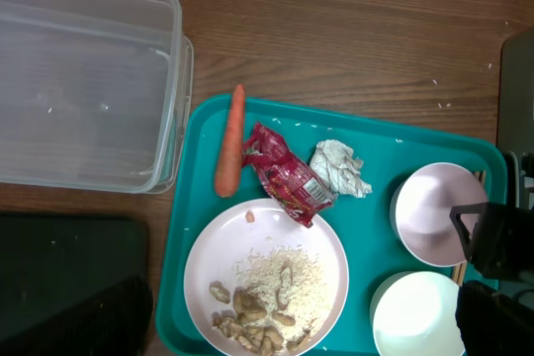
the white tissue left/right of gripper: Right
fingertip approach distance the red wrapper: 0.263m
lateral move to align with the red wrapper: Left by 0.015m
